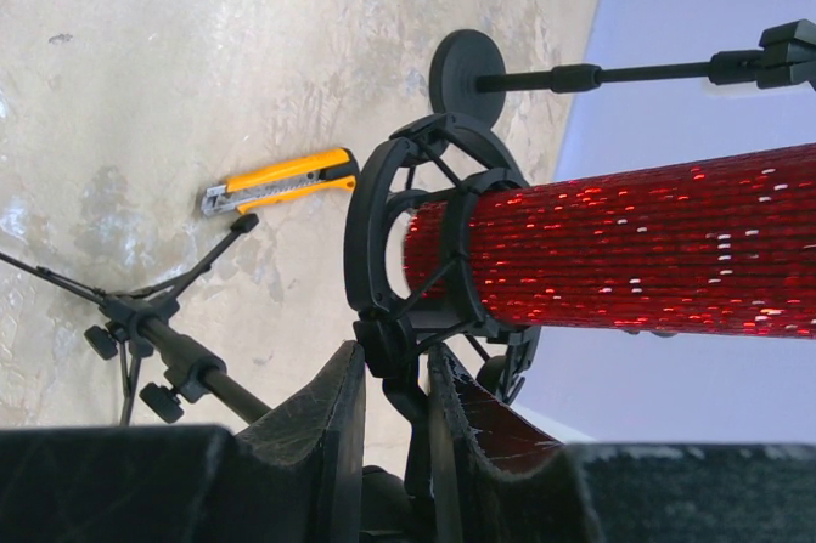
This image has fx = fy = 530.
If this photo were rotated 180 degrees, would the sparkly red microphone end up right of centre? No
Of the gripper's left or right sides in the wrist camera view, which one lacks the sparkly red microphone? Left
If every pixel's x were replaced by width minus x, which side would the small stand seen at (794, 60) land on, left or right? Left
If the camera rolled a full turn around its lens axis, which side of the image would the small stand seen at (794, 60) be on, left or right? Right
